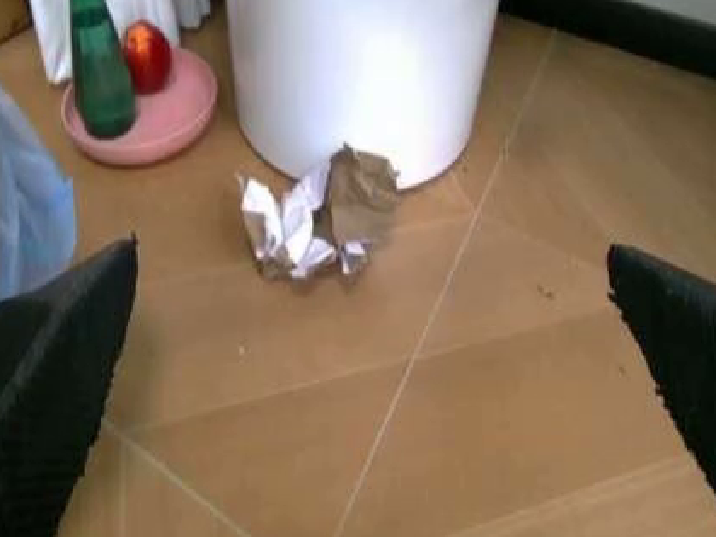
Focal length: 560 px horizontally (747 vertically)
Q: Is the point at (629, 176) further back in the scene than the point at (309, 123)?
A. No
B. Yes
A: B
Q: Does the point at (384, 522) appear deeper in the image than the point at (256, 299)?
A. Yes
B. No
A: B
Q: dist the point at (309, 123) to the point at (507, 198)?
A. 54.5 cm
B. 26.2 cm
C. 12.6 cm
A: B
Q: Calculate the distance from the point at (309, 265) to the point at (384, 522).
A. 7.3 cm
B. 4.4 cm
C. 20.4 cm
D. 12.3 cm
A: C
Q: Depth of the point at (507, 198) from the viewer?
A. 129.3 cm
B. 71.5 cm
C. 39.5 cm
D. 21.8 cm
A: B
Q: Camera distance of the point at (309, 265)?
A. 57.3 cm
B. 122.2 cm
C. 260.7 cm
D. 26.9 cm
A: A
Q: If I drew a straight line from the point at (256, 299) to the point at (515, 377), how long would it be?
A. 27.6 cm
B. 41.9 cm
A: A
